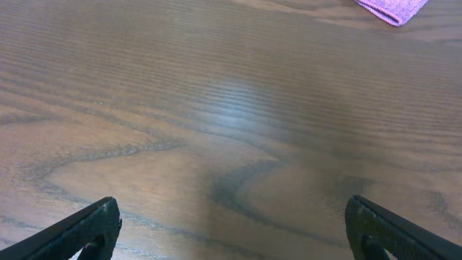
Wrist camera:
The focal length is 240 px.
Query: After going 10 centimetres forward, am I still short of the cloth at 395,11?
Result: yes
